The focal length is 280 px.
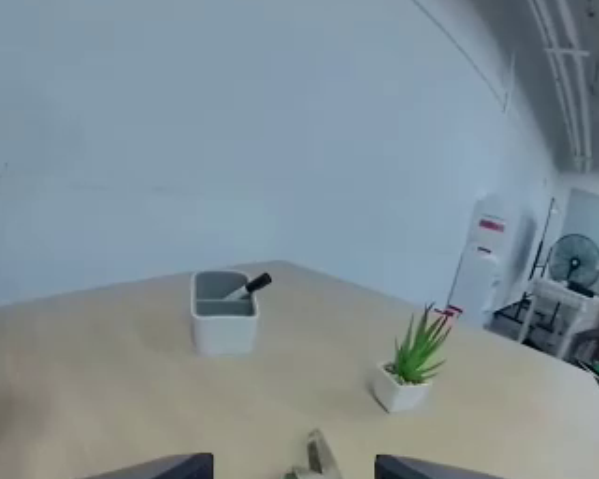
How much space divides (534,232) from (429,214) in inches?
139.26

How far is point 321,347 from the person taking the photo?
1.422 ft

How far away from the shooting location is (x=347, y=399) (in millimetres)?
305

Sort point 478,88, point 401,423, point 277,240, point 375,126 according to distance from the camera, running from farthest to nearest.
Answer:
point 478,88 > point 375,126 > point 277,240 > point 401,423

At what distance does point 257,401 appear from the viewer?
281mm

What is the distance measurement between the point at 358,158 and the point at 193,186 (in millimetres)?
731

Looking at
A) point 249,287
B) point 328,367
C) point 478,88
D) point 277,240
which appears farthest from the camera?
point 478,88

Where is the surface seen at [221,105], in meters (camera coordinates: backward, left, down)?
(-0.877, 0.237, -0.428)

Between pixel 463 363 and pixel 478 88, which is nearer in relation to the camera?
pixel 463 363

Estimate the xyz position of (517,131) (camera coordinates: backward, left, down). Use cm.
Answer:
(-253.7, -218.4, -121.4)

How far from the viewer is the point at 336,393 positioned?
314 mm

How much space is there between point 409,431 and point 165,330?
38.5 centimetres

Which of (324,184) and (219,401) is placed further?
(324,184)

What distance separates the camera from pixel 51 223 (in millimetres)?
628

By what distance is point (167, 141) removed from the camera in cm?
79.6

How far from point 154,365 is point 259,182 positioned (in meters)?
0.774

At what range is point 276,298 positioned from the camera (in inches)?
25.09

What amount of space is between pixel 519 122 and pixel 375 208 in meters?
2.449

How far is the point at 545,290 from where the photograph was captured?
2.314 m

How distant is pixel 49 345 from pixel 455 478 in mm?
492

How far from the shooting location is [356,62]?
1.170m

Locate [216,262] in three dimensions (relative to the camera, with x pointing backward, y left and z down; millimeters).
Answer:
(-946, 284, 73)

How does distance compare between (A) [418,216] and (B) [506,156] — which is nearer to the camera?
(A) [418,216]
